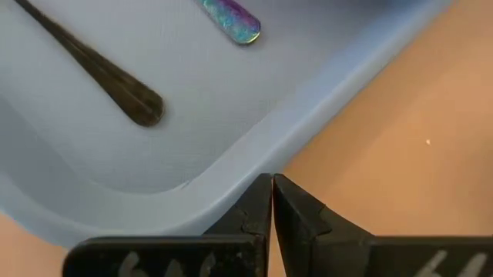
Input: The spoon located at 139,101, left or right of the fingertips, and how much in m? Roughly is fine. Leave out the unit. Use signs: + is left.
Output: 0.07
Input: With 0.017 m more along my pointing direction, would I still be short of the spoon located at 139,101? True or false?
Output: true
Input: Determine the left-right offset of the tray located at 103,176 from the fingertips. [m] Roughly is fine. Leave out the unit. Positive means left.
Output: 0.09
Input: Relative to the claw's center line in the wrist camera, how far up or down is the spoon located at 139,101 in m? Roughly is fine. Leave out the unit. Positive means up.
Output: 0.03
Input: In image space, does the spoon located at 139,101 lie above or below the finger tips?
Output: above
